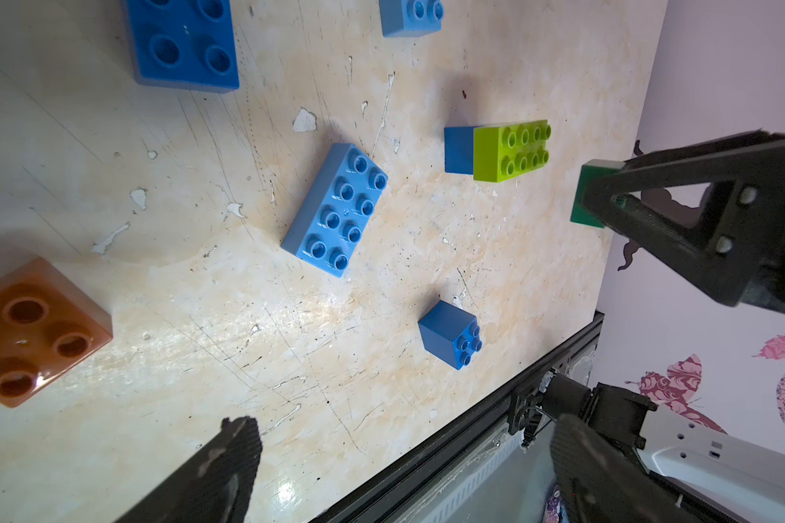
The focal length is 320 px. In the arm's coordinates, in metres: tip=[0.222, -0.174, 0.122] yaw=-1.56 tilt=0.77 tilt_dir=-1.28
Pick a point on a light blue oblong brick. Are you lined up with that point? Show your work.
Light blue oblong brick: pixel (334, 210)
Spot straight below the gripper: (264, 312)
Gap right in the image ≈ 0.036 m
Gap up in the image ≈ 0.051 m
Image right, in the arm's axes = (cos(yaw), sin(yaw)) = (cos(-1.56), sin(-1.56)) = (0.011, -1.000)
Image up, in the arm's axes = (-sin(yaw), cos(yaw)) = (1.000, 0.011)
Move = gap right × image right + gap up × image up = 0.036 × (0.011, -1.000) + 0.051 × (1.000, 0.011) = (0.051, -0.035) m
Goal = tip + move = (0.222, -0.174) + (0.051, -0.035) = (0.273, -0.209) m
Length of the move = √(0.051² + (-0.035)²) = 0.062 m
Lined up (within 0.02 m)? 0.062 ≥ 0.02, so no
